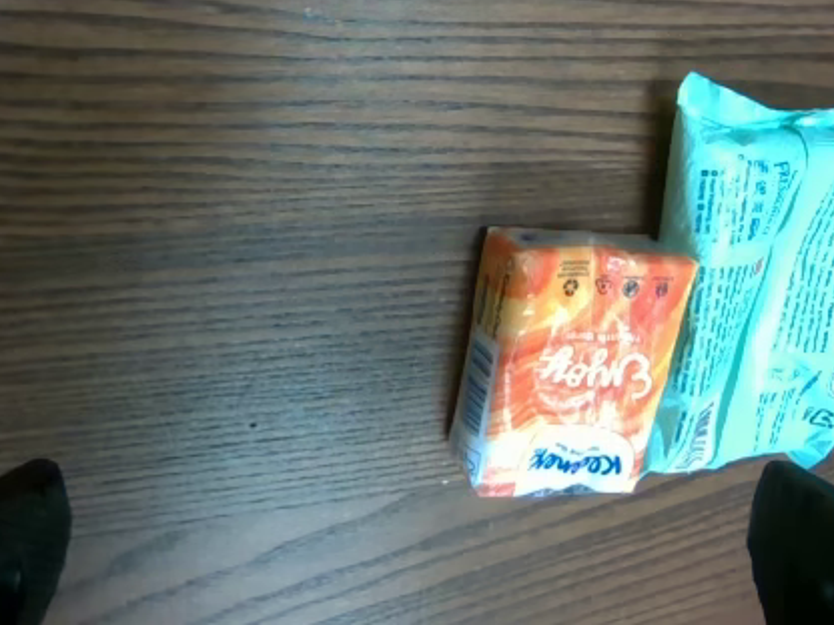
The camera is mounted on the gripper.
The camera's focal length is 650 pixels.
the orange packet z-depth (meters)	0.166
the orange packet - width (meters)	0.055
